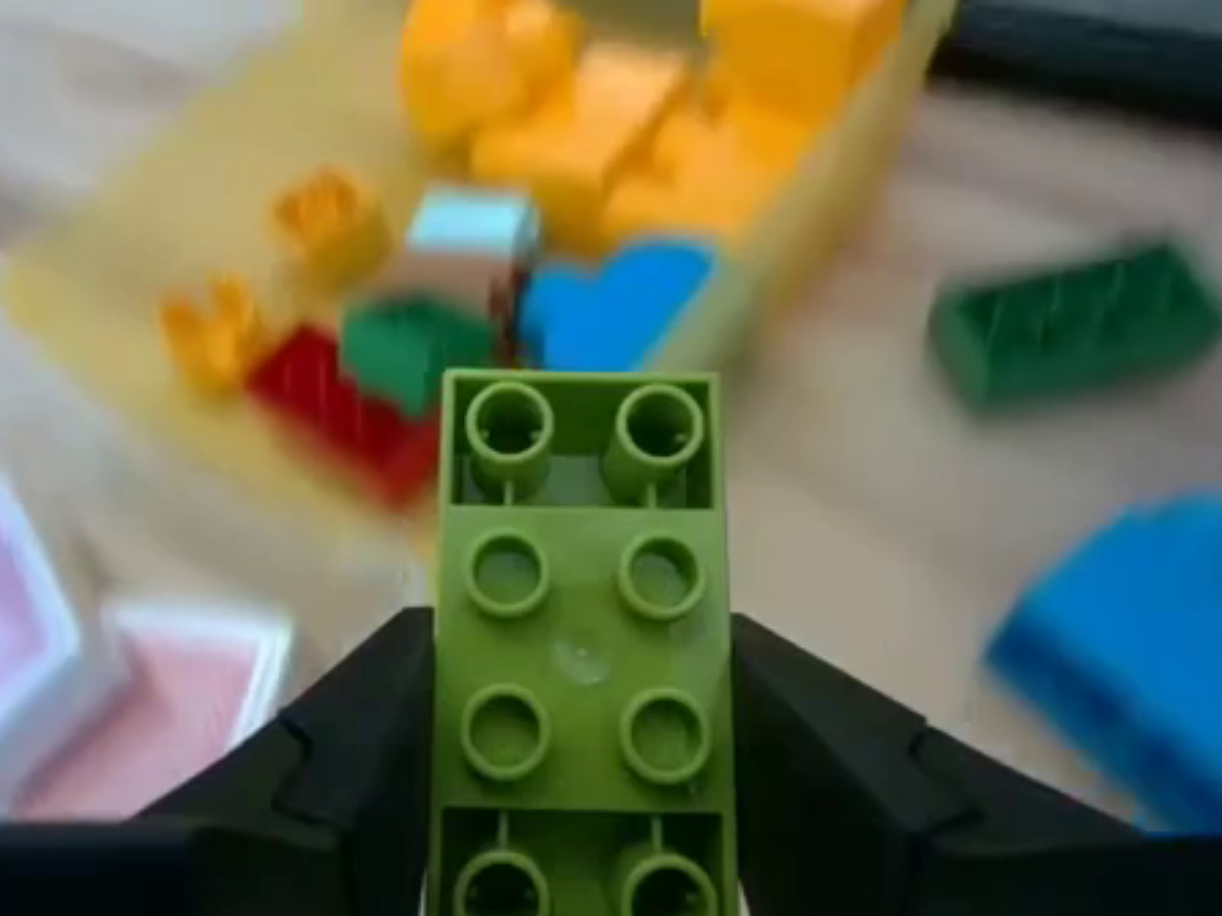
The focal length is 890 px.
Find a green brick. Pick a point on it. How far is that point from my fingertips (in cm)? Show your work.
Where the fingertips would meet: pixel (577, 648), depth ≈ 10.9 cm
Green brick: pixel (1056, 332), depth ≈ 23.8 cm
Forward = object depth - fingertip depth = 23.8 - 10.9 = 12.9 cm
Right of the fingertips ≈ 14.2 cm
Down from the fingertips ≈ -6.3 cm
Distance = √(forward² + right² + down²) = √(12.9² + 14.2² + (-6.3)²) = 20.2 cm
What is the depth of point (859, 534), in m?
0.239
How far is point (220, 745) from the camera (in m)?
0.215
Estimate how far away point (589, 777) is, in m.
0.090
